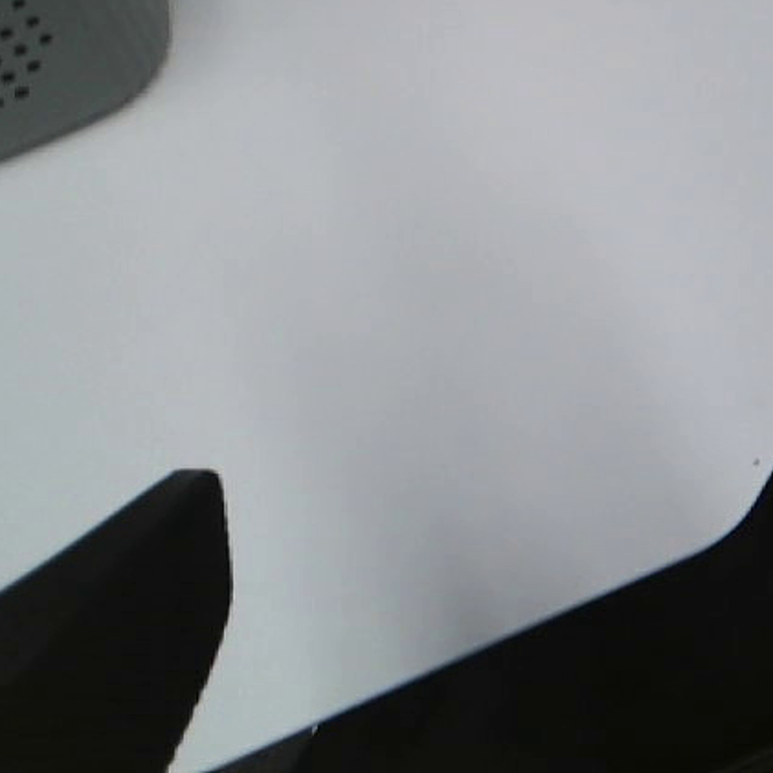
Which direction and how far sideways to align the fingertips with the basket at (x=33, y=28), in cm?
17.6 left
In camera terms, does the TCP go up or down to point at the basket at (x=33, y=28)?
up
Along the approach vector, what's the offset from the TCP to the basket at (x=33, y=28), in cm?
25.6
